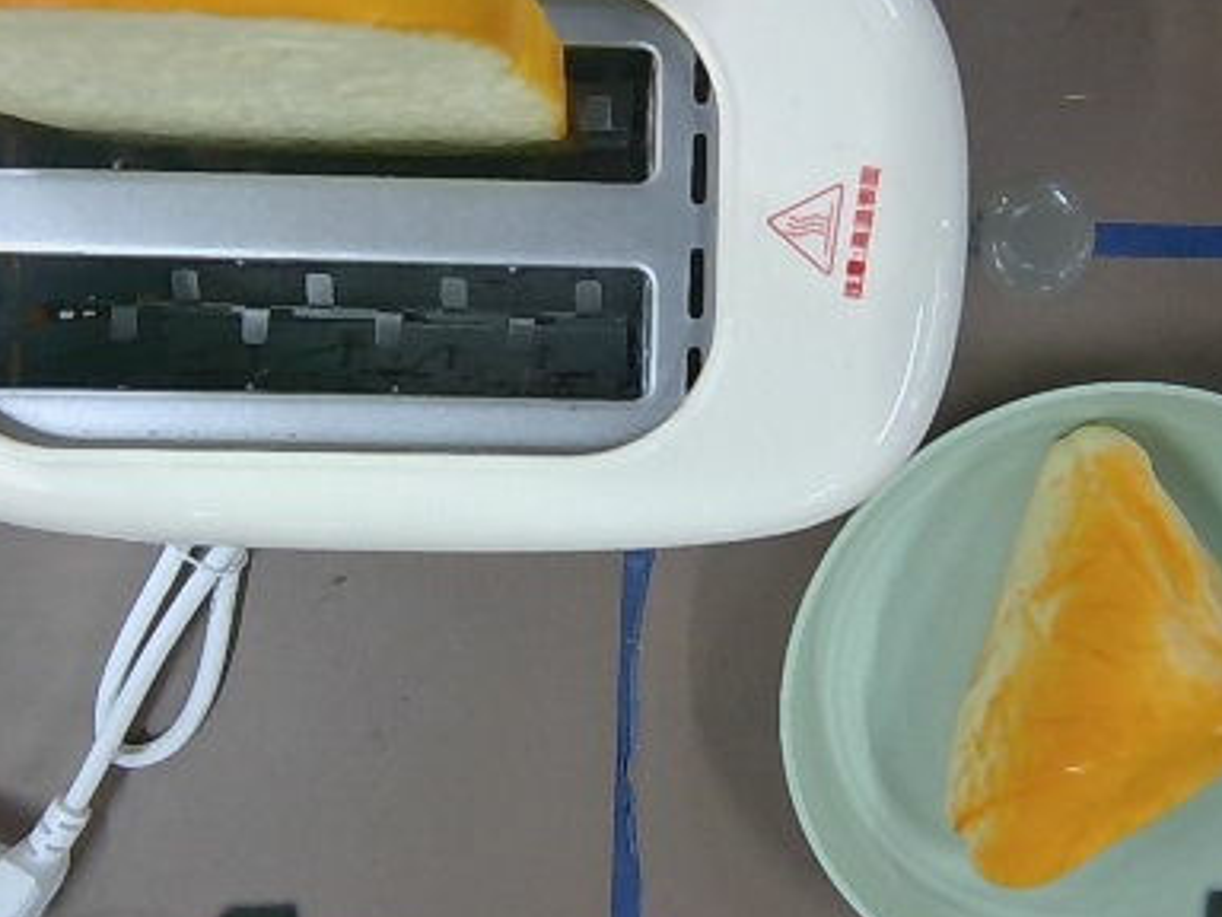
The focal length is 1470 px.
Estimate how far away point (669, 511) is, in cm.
28.6
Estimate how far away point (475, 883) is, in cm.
47.7
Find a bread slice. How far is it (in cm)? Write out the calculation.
Pixel: (1118, 695)
Edges: (959, 722), (1218, 560)
Apparent size = √((1218 − 959)² + (722 − 560)²) = 305 px
True size ≈ 9.0 cm
Depth = focal length × true size ÷ apparent size = 1470 × 9.0 ÷ 305 = 43.4 cm
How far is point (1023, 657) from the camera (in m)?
0.431
